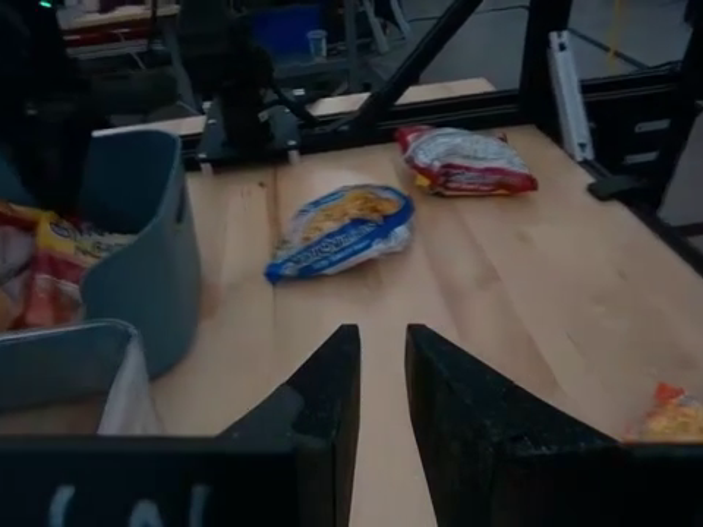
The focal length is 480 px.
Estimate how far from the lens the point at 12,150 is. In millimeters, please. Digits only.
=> 292
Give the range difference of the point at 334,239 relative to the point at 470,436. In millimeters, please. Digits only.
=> 319
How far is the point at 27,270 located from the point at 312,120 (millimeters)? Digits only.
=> 380
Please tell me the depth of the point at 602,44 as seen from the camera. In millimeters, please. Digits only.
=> 2927
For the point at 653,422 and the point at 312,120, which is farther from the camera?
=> point at 312,120
